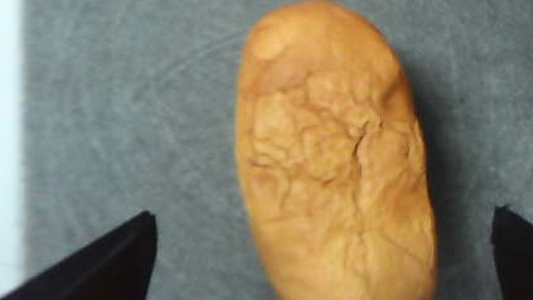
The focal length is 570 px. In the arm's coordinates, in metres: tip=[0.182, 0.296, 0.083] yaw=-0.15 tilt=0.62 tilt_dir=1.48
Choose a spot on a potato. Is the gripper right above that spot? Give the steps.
Potato: pixel (332, 172)
Spot straight below the gripper: (330, 230)
Offset right in the picture ~ 0.000 m
Offset up in the picture ~ 0.014 m
Picture right, in the arm's axes = (cos(yaw), sin(yaw)) = (cos(-0.15), sin(-0.15)) = (0.989, -0.149)
Picture up, in the arm's axes = (-sin(yaw), cos(yaw)) = (0.149, 0.989)
Move = offset right * picture right + offset up * picture up = 0.000 * (0.989, -0.149) + 0.014 * (0.149, 0.989) = (0.002, 0.014) m
New position = tip + move = (0.182, 0.296) + (0.002, 0.014) = (0.184, 0.310) m
Distance to move = sqrt(0.002**2 + 0.014**2) = 0.014 m
Lined up (within 0.02 m)? 0.014 < 0.02, so yes
